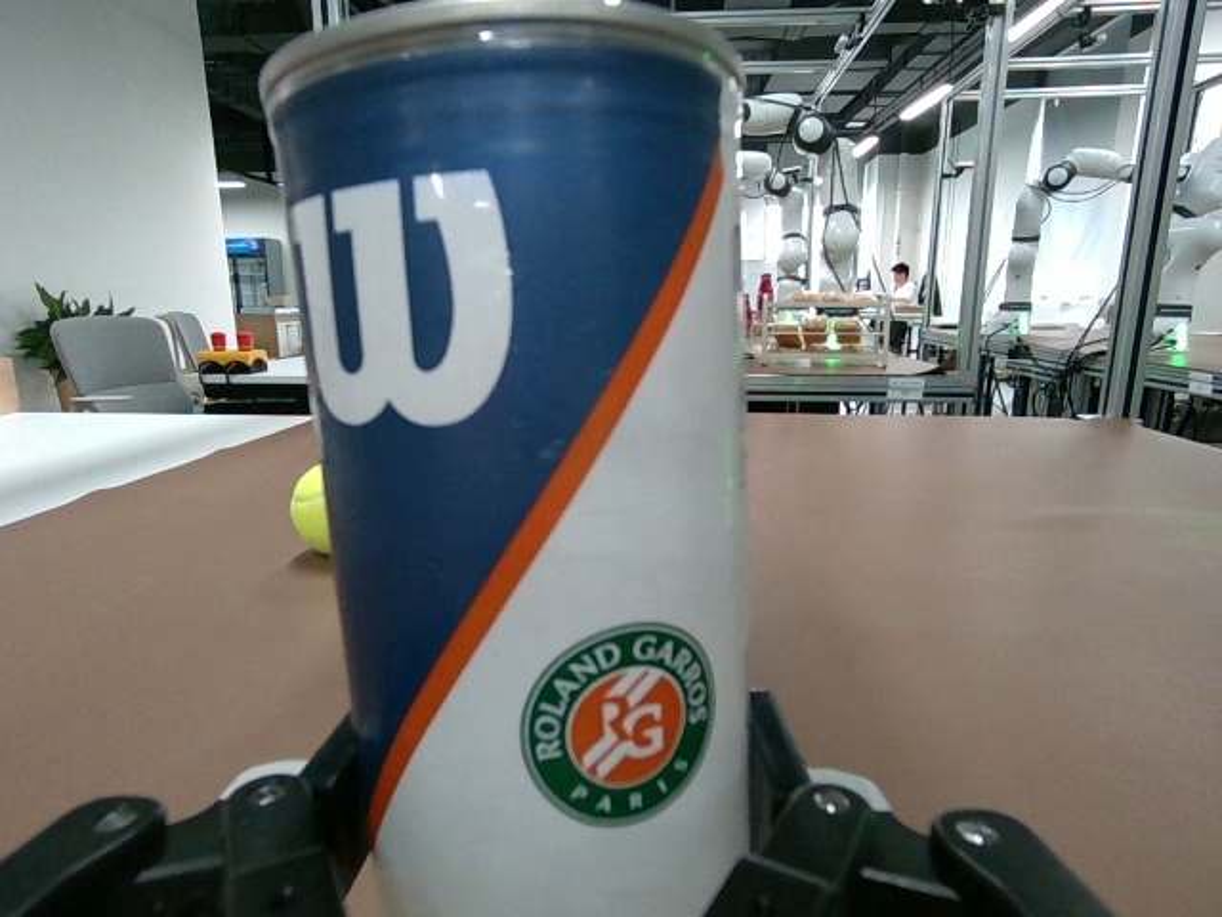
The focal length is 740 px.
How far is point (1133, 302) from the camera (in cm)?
105.6
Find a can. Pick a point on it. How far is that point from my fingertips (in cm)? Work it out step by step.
Where the fingertips would meet: at (570, 746), depth ≈ 16.4 cm
Can: at (506, 170), depth ≈ 9.1 cm
Ahead = object depth - fingertip depth = 9.1 - 16.4 = -7.3 cm
Right of the fingertips ≈ -0.3 cm
Down from the fingertips ≈ -9.9 cm
Total distance = √(ahead² + right² + down²) = √((-7.3)² + (-0.3)² + (-9.9)²) = 12.3 cm
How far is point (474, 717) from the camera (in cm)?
10.7
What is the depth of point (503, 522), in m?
0.101
